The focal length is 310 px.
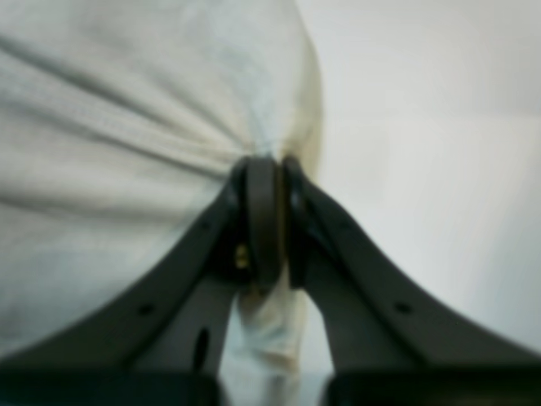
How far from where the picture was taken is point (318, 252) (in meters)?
0.082

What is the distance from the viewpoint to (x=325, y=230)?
80 millimetres

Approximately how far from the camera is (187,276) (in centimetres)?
6.7

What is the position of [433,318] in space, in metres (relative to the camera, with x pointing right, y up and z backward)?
(0.029, -0.021, -0.054)

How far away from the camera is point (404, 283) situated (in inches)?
2.46

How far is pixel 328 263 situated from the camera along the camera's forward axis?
0.077 metres

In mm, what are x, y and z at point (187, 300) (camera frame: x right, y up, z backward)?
(-17, -20, -62)

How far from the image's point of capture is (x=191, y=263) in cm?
7.1

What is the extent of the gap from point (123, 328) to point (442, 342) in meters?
0.053

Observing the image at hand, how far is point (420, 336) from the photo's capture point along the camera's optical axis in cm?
5.0

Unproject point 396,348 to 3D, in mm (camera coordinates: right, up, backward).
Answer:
(21, -24, -51)

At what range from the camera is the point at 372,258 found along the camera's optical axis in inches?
2.74

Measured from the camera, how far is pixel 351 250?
0.236 ft
